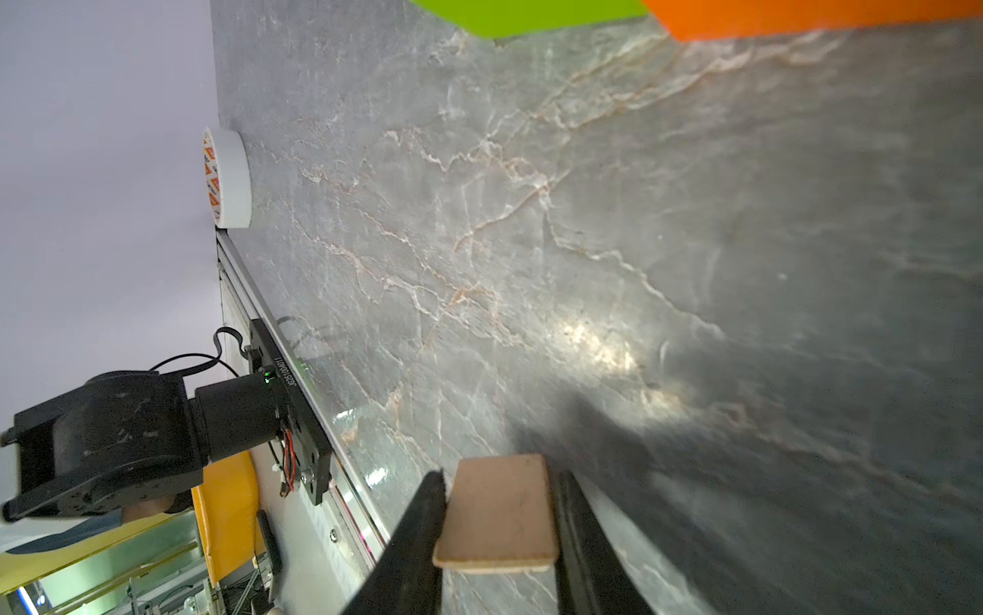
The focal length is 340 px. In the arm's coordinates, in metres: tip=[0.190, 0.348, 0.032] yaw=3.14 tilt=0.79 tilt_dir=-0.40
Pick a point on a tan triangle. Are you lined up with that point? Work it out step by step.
Tan triangle: pixel (498, 514)
Going straight down, the gripper lands at: (495, 495)
Error right in the picture ≈ 0.009 m
Error up in the picture ≈ 0.005 m, ignoring height (the point only appears below the landing spot because of the viewpoint)
Picture right, in the arm's axes = (cos(yaw), sin(yaw)) = (cos(3.14), sin(3.14)) = (-1.000, 0.002)
Picture up, in the arm's axes = (-sin(yaw), cos(yaw)) = (-0.002, -1.000)
Move = error right * picture right + error up * picture up = 0.009 * (-1.000, 0.002) + 0.005 * (-0.002, -1.000) = (-0.009, -0.005) m
Target = tip + move = (0.190, 0.348) + (-0.009, -0.005) = (0.181, 0.343) m
Distance to move = sqrt((-0.009)^2 + (-0.005)^2) = 0.010 m
Lined up (within 0.02 m)? 0.010 < 0.02, so yes
